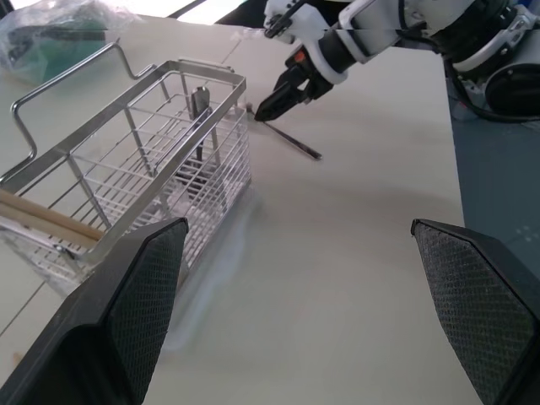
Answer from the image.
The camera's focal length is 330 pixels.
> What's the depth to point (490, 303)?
~6.7 cm
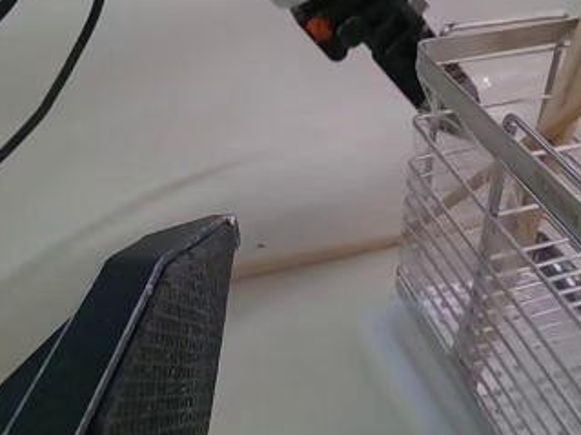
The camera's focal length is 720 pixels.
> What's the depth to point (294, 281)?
~38.3 cm
